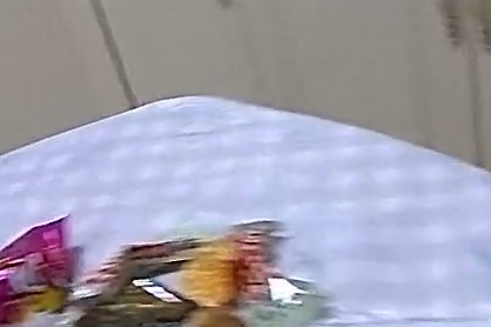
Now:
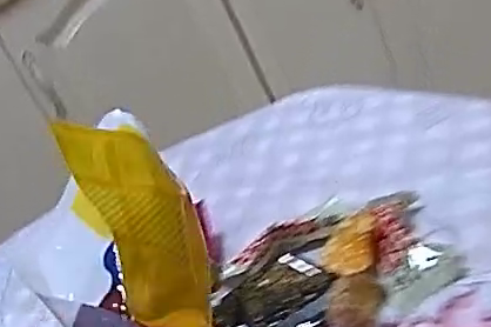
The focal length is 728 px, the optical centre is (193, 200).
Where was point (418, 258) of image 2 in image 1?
[281, 292]
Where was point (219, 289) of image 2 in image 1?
[68, 310]
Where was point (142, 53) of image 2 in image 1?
[2, 33]
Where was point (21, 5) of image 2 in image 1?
out of view
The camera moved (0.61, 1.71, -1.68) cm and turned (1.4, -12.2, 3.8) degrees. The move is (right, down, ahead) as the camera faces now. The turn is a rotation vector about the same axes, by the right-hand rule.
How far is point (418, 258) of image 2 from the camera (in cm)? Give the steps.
In image 1: (281, 292)
Lens distortion: too large to triangulate
Estimated depth ≈ 31.6 cm
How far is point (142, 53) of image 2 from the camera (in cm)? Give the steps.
In image 1: (2, 33)
Lens distortion: too large to triangulate
Estimated depth ≈ 135.3 cm
